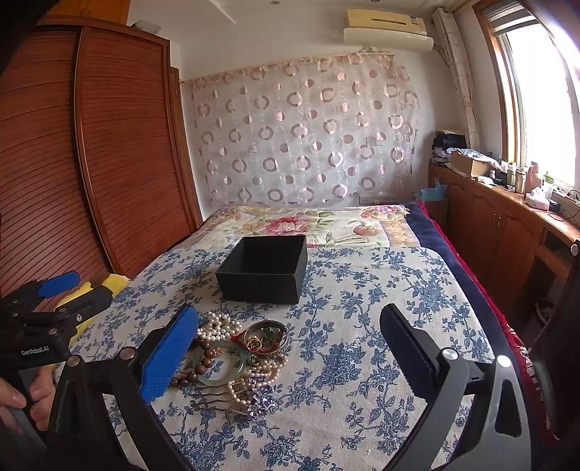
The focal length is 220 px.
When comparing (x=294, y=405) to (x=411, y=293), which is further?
(x=411, y=293)

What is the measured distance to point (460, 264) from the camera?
2.478ft

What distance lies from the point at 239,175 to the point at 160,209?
4.016 feet

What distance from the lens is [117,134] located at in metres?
0.755

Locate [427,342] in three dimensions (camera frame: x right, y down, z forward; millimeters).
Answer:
(54, 38, 68)

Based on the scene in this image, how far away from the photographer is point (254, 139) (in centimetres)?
203.1

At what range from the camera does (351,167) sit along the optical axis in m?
2.028

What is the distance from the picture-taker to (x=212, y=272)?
446 mm

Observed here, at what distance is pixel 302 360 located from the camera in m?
0.245

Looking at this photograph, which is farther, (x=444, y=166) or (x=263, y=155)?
(x=263, y=155)

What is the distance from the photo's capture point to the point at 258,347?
26.3 cm

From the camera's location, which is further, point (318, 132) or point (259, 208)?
point (318, 132)

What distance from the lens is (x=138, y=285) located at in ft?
1.389

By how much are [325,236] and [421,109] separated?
5.687ft

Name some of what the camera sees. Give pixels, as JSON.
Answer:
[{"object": "green jade bangle", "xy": [221, 362]}, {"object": "open black box", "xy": [264, 268]}]

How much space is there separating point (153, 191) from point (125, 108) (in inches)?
20.66

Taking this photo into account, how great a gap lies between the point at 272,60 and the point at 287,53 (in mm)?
162

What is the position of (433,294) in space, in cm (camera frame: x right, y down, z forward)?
(23.6, 8.1, 30.3)
